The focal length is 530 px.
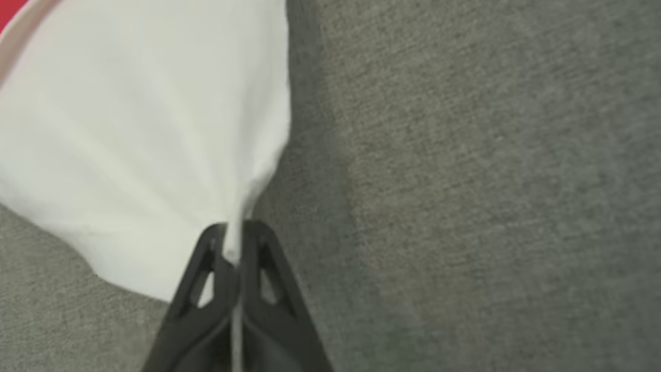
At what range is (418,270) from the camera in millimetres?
124

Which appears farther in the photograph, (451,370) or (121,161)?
(121,161)

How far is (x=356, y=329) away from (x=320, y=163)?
0.136 feet

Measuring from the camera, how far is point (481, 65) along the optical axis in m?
0.125

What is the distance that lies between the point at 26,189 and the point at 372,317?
0.118m

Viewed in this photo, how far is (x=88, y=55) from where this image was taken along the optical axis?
6.39 inches

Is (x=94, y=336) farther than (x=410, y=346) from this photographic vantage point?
Yes

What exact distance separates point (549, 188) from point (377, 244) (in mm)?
37

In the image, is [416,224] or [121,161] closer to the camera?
[416,224]

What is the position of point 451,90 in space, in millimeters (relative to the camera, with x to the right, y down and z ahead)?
(26, -21, 127)

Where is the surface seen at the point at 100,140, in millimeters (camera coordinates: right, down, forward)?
(-69, -14, 151)

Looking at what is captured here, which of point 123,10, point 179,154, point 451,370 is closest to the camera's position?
point 451,370

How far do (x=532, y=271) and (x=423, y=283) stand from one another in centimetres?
2.1

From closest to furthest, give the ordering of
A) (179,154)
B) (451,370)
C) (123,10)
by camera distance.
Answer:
1. (451,370)
2. (179,154)
3. (123,10)

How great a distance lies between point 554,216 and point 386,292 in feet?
0.123

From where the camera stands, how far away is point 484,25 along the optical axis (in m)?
0.127

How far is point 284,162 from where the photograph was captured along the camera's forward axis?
0.140 meters

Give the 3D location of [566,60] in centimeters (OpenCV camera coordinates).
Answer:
(4.7, -2.5, 11.9)

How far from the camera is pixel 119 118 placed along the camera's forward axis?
15.0cm

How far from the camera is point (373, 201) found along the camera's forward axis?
0.130m

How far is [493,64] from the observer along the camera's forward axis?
0.125m

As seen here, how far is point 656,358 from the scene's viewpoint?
10.4cm

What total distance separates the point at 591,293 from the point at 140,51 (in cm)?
12.8
